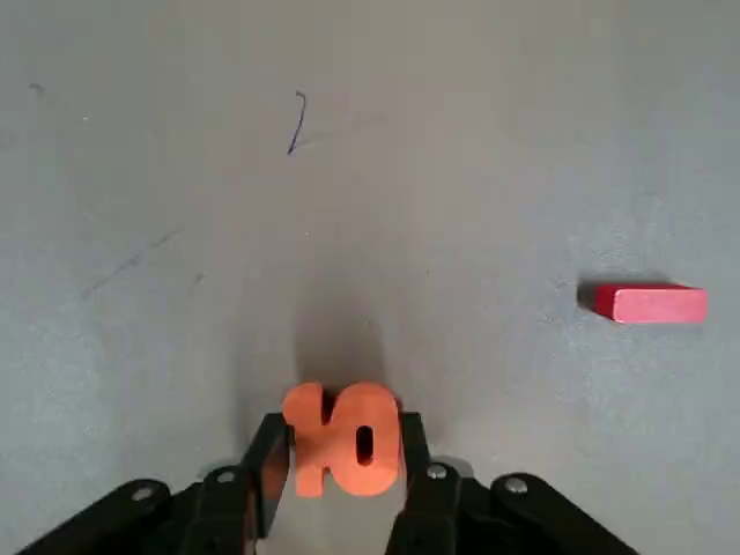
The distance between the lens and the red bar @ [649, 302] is 148 mm.
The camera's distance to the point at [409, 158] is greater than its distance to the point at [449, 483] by 48 mm.
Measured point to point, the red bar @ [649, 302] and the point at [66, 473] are 212 mm apart.
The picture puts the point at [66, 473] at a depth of 161 mm.
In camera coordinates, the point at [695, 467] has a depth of 167 mm.
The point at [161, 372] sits 158 mm from the camera.
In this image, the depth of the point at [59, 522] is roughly 163 mm.
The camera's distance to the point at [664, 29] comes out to 148 mm.
